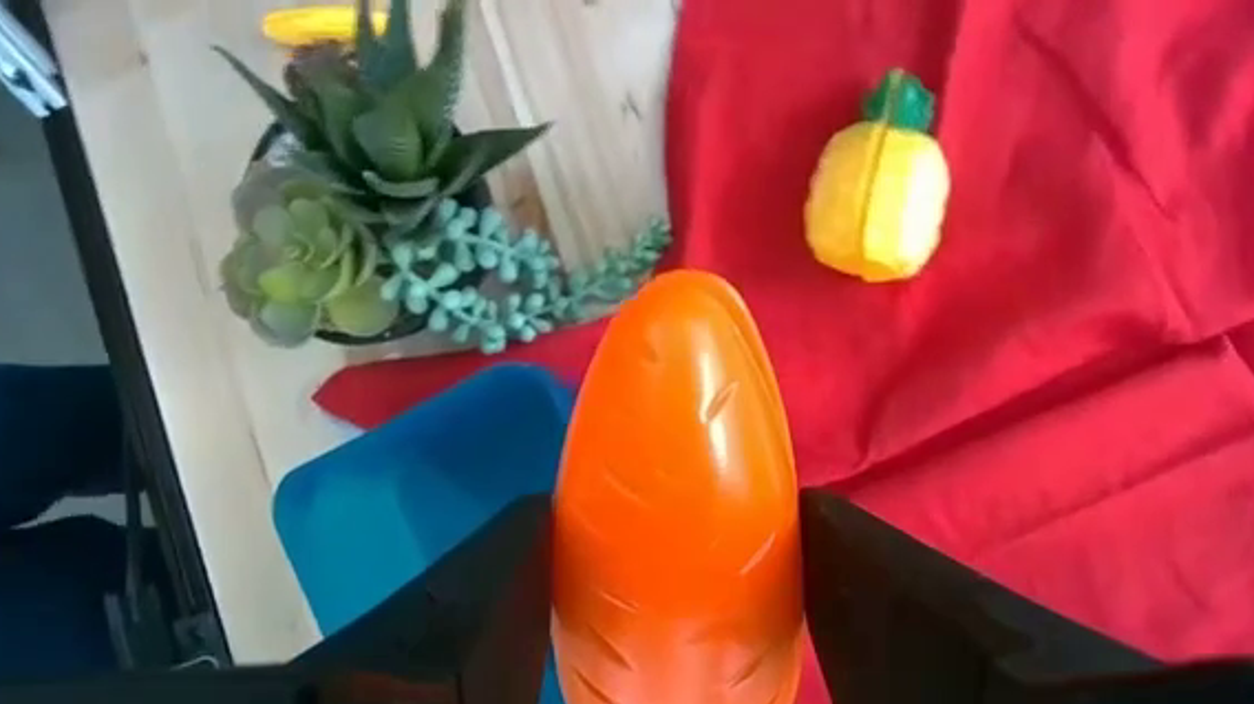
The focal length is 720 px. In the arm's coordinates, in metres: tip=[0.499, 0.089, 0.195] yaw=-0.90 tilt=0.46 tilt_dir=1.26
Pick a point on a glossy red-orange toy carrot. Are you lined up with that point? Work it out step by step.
Glossy red-orange toy carrot: at (676, 519)
Where the gripper would land: (685, 519)
Offset right in the picture ≈ 0.002 m
Offset up in the picture ≈ 0.003 m
Picture right, in the arm's axes = (cos(yaw), sin(yaw)) = (cos(-0.90), sin(-0.90)) = (0.622, -0.783)
Picture up, in the arm's axes = (-sin(yaw), cos(yaw)) = (0.783, 0.622)
Move = offset right · picture right + offset up · picture up = 0.002 · (0.622, -0.783) + 0.003 · (0.783, 0.622) = (0.004, 0.000) m
New position = tip + move = (0.499, 0.089) + (0.004, 0.000) = (0.503, 0.089) m
Distance to move = √(0.004² + 0.000²) = 0.004 m
Lined up (within 0.02 m)? 0.004 < 0.02, so yes
